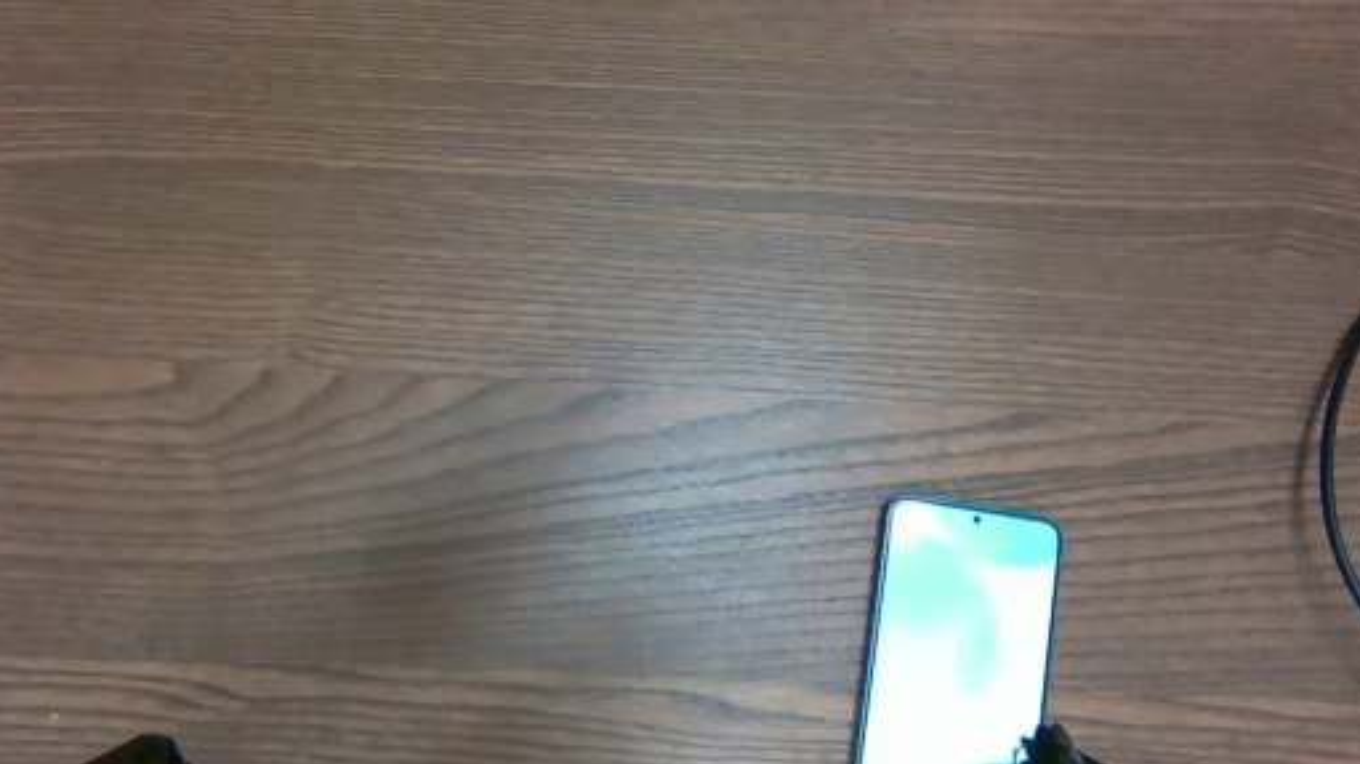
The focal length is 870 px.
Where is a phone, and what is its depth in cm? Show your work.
Pixel: (970, 563)
Opposite edges: (866, 688), (1043, 711)
Span in pixels = √((1043 - 866)² + (711 - 688)²) = 178 px
True span ≈ 7.5 cm
Depth = focal length × true span / span in pixels = 870 × 7.5 / 178 = 36.7 cm
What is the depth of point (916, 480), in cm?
37.1
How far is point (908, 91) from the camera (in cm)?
38.9
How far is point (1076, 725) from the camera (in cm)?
36.4
